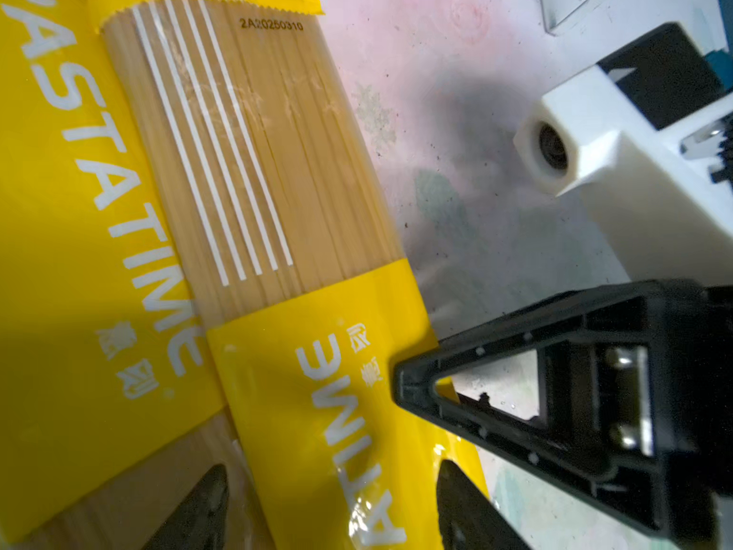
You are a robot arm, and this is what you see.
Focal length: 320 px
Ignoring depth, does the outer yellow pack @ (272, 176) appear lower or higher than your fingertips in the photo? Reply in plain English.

The outer yellow pack @ (272, 176) is higher in the photo.

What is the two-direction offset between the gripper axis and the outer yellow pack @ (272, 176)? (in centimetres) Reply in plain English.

It's 2.0 cm left and 7.0 cm up in the gripper's frame.

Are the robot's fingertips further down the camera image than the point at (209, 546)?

No.

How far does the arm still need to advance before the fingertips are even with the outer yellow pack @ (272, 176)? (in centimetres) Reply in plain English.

Approx. 5.9 cm.

